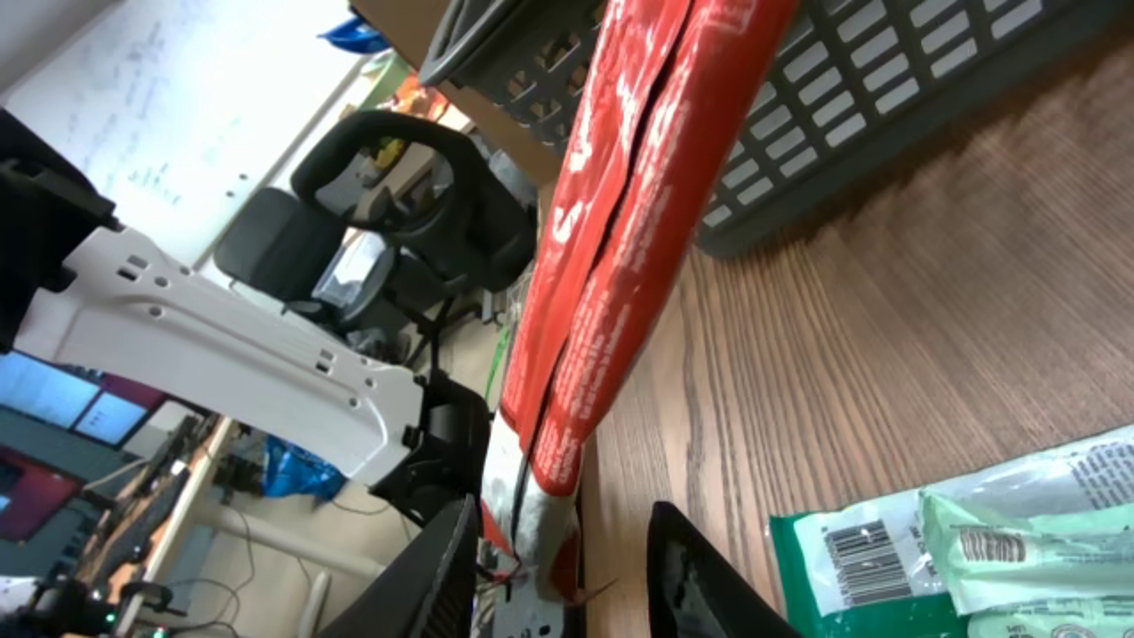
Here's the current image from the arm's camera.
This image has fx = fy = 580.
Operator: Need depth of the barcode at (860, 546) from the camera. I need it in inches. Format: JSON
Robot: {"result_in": 11.3}
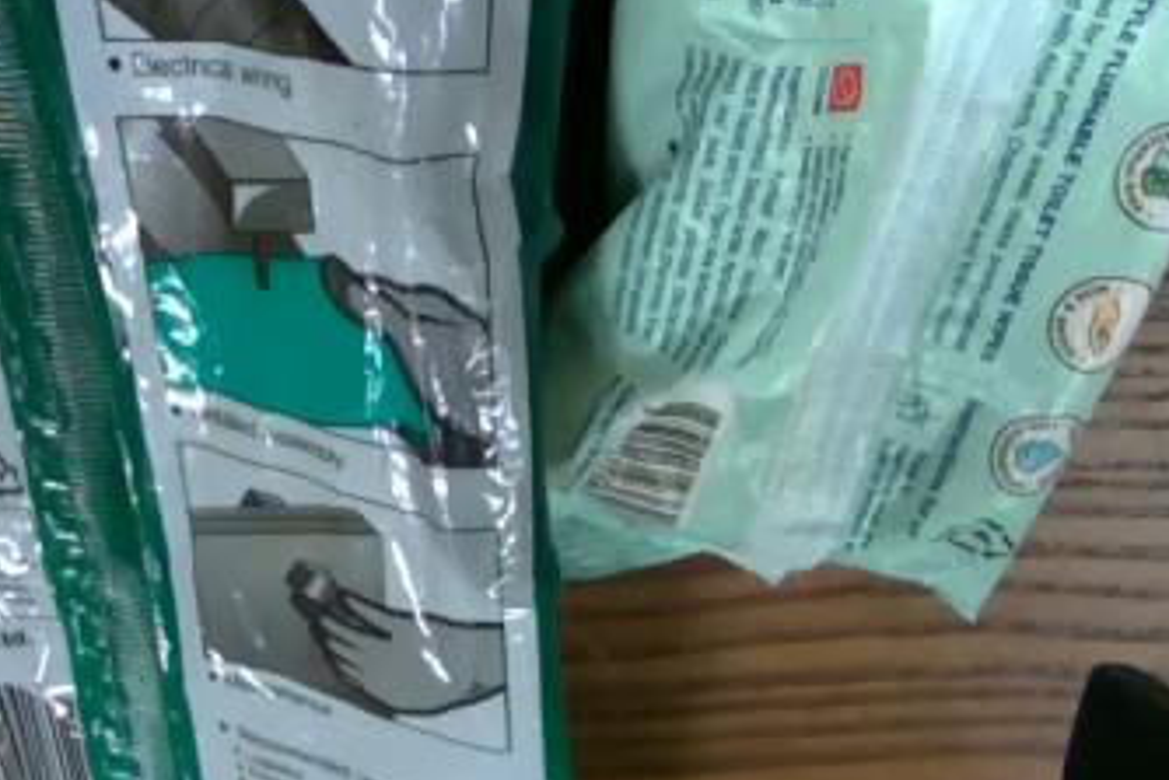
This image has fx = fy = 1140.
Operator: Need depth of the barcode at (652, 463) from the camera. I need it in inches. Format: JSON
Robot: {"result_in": 5.8}
